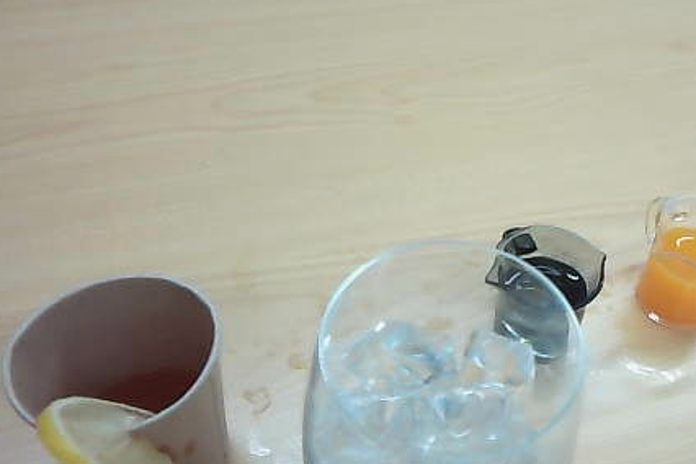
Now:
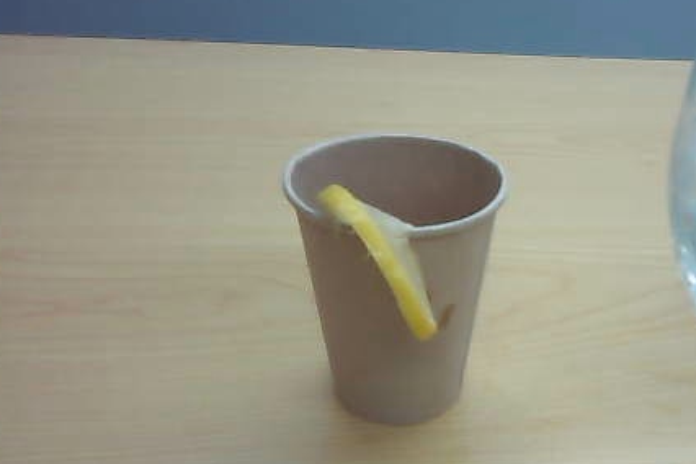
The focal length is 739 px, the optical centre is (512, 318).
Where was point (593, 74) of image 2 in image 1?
out of view
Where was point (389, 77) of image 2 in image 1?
[120, 18]
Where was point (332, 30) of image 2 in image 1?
out of view
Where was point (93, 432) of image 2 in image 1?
out of view
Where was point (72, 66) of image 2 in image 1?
out of view
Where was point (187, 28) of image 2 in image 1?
out of view
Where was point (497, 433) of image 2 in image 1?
out of view
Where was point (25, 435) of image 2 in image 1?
out of view
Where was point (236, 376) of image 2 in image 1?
out of view
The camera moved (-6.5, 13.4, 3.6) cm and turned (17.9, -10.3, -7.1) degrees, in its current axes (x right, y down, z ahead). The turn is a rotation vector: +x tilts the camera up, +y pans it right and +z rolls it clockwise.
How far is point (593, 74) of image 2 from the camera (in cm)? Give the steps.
Same point in image 1: out of view, so can't triangulate
Depth ≈ 66.1 cm
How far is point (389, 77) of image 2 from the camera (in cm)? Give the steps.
Same point in image 1: (120, 18)
Lens distortion: small
Without the rotation = (120, 18) rotated by (-17.9, 10.3, 7.1) degrees = (320, 243)
Shift in y = 243 - 77 = 166 px
Pixels from centre = 243 - 318 = -75 px
Depth = (focal length · move down - pixels from centre · move ahead) / shift = (739 · 13.4 - (-75) · 3.6) / 166 = (9902.6 - (-270)) / 166 = 10172.6 / 166 = 61.3 cm
